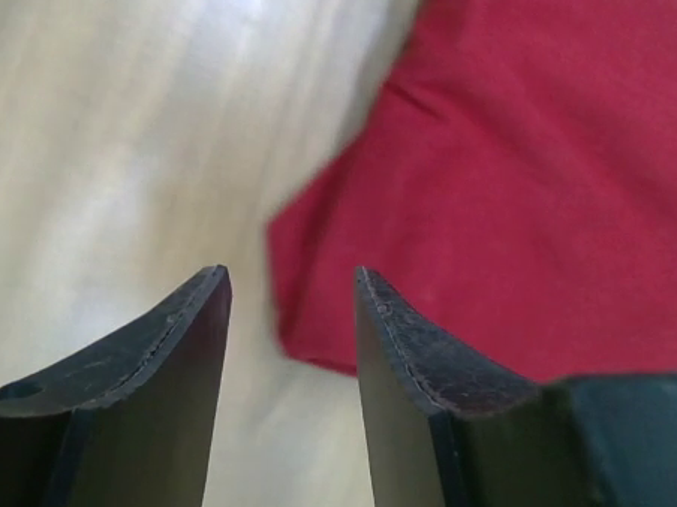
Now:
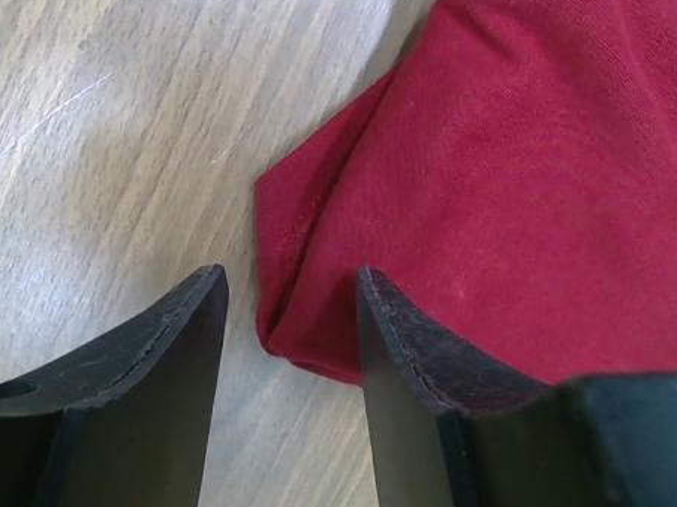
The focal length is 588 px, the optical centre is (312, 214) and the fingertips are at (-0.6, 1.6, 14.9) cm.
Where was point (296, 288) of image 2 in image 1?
[300, 306]
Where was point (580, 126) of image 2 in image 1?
[504, 161]
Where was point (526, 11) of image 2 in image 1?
[445, 85]
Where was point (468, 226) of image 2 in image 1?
[428, 244]
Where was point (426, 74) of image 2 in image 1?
[380, 135]
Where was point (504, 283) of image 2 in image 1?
[464, 288]
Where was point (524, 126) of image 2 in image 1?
[460, 165]
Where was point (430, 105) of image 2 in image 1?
[386, 157]
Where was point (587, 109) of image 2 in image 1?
[507, 148]
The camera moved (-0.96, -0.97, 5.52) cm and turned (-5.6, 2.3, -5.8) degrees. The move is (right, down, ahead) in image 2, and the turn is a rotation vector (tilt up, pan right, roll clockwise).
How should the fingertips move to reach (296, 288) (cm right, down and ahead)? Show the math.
In image 1: (300, 306)
Lens distortion: small
With the camera's turn undone = (300, 306) rotated by (5.6, -2.3, 5.8) degrees = (270, 245)
Disparity in y = 245 - 288 = -43 px
Pixels from centre = 245 - 214 = 31 px
Depth = (focal length × move down - pixels from centre × move ahead) / disparity = (588 × (-0.97) - 31 × 5.52) / (-43) = (-570.36 - 171.12) / (-43) = -741.48 / (-43) = 17.2 cm
Right of the camera = (x - centre x) × depth / focal length = (296 - 312) × 17.2 / 588 = -0.5 cm
Down from the camera = (y - centre y) × depth / focal length = (288 - 214) × 17.2 / 588 = 2.2 cm
From the fingertips = (right, down, depth) - fingertips = (-0.5, 2.2, 17.2) - (-0.6, 1.6, 14.9) = (0.1, 0.6, 2.3) cm
If I closed now, would that point be between the fingertips? no
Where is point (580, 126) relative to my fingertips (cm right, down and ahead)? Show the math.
In image 1: (504, 161)
Lens distortion: small
With the camera's turn undone = (504, 161) rotated by (5.6, -2.3, 5.8) degrees = (488, 122)
Disparity in x = 488 - 580 = -92 px
Pixels from centre = 488 - 312 = 176 px
Depth = (focal length × move right - pixels from centre × move ahead) / disparity = (588 × (-0.96) - 176 × 5.52) / (-92) = (-564.48 - 971.52) / (-92) = -1536 / (-92) = 16.7 cm
Right of the camera = (x - centre x) × depth / focal length = (580 - 312) × 16.7 / 588 = 7.6 cm
Down from the camera = (y - centre y) × depth / focal length = (126 - 214) × 16.7 / 588 = -2.5 cm
From the fingertips = (right, down, depth) - fingertips = (7.6, -2.5, 16.7) - (-0.6, 1.6, 14.9) = (8.2, -4.1, 1.8) cm
If I closed now, would that point be between the fingertips? no
